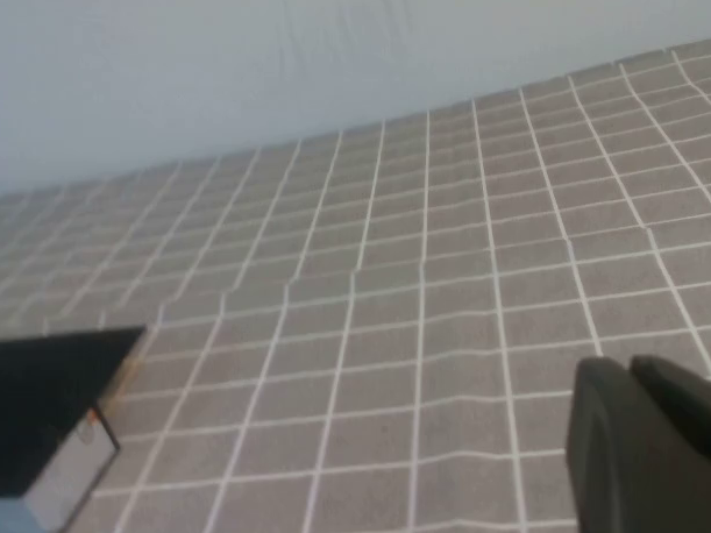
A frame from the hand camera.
depth separation the surface at [701, 357] to the surface at [113, 390]:
8.9 cm
depth at the case located at [49, 419]:
37.6 cm
depth of the surface at [33, 495]:
33.6 cm
measured depth of the surface at [520, 383]:
37.7 cm
the surface at [190, 94] camera distance:
82.3 cm
which farther the surface at [477, 254] or the surface at [646, 324]:
the surface at [477, 254]
Euclidean distance the surface at [646, 324] to the case located at [49, 419]:
33.2 cm
straight-line distance the surface at [701, 357] to the surface at [477, 254]:
17.8 cm
